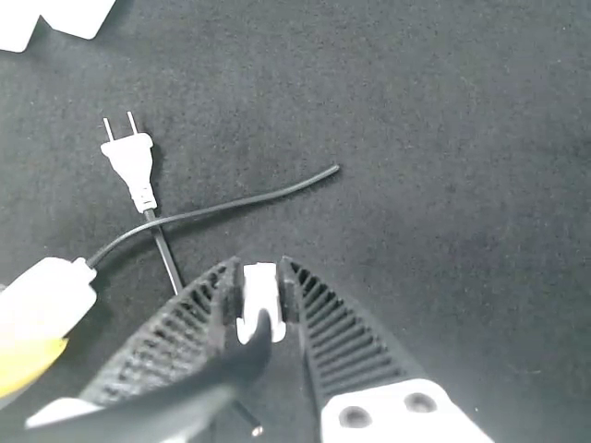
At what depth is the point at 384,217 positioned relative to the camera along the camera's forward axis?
7.98 inches

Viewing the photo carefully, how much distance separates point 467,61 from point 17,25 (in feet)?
0.793

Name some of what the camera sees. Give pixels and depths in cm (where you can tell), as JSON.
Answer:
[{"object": "white connector", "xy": [259, 288], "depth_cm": 12.5}, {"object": "loose plug", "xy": [129, 161], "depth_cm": 21.2}, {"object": "socket block", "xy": [42, 295], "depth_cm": 18.7}, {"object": "thin black cable", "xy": [242, 202]}]

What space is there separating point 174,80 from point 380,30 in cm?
11.4

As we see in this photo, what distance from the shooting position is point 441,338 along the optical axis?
0.188m

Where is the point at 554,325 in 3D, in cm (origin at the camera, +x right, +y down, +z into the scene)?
(11.6, 4.8, 18.5)

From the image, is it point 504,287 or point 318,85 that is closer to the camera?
point 504,287

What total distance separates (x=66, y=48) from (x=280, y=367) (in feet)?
0.689

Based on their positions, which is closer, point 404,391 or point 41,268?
point 404,391

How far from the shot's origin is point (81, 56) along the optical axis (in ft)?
0.776

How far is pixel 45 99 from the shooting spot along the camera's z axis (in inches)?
9.13

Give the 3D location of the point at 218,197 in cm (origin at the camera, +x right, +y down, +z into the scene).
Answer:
(-3.6, -0.9, 21.1)

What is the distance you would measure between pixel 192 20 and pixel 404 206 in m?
0.156

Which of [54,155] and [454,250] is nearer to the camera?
[454,250]

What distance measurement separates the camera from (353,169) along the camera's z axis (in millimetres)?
210

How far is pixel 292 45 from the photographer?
9.00 inches

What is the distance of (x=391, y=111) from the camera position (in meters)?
0.215

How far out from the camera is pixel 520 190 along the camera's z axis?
0.658 ft
